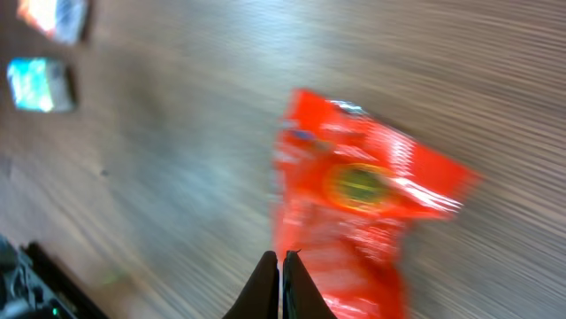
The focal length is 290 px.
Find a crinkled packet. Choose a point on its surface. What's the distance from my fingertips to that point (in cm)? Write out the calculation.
Where the fingertips would meet: pixel (279, 264), depth ≈ 9.5 cm
Crinkled packet: pixel (38, 80), depth ≈ 30.0 cm
Forward = object depth - fingertip depth = 30.0 - 9.5 = 20.5 cm
Right of the fingertips ≈ -25.5 cm
Down from the fingertips ≈ -11.8 cm
Total distance = sqrt(forward^2 + right^2 + down^2) = sqrt(20.5^2 + (-25.5)^2 + (-11.8)^2) = 34.8 cm
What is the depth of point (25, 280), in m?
0.432
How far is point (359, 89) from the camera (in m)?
0.173
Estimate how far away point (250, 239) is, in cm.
23.7
